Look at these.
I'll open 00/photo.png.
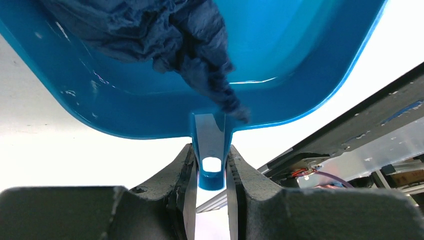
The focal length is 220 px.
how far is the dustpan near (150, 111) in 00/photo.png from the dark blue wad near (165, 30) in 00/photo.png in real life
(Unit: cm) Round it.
Approximately 5 centimeters.
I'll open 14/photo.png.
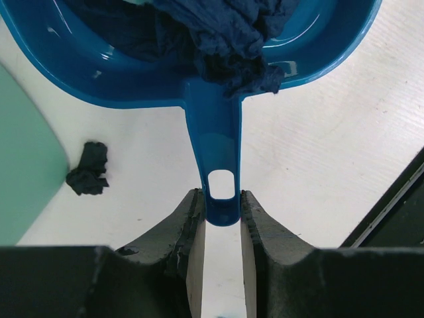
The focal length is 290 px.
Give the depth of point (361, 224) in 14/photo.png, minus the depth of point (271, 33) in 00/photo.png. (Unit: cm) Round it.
27 centimeters.
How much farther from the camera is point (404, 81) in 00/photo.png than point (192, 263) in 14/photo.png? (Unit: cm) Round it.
10 centimeters.
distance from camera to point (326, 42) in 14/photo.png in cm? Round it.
Approximately 11 centimeters.
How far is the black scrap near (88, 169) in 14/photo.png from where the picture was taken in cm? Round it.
Approximately 34 centimeters.
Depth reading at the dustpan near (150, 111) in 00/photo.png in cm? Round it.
Approximately 11 centimeters.
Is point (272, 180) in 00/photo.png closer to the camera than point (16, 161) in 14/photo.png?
No.
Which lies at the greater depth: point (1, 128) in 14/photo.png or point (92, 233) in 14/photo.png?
Point (92, 233) in 14/photo.png.
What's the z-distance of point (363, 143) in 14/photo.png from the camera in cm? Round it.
Approximately 33 centimeters.
